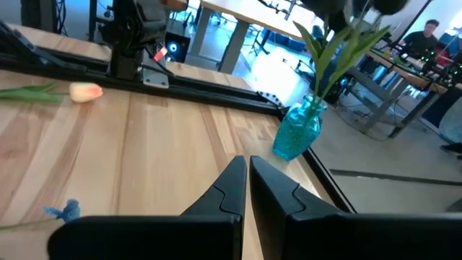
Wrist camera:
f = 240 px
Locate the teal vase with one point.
(x=297, y=131)
